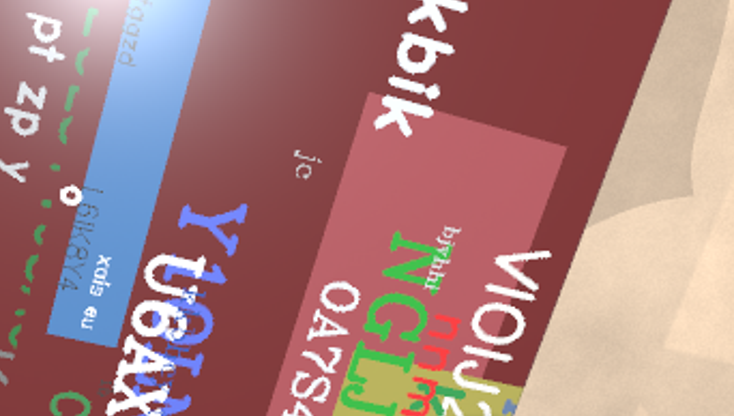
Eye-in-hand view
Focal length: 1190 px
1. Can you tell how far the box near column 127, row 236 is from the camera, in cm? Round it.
Its depth is about 21 cm.
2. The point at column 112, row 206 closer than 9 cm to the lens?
no
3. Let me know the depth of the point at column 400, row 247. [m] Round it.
Looks like 0.22 m.
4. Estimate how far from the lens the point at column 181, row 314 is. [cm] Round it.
That's 22 cm.
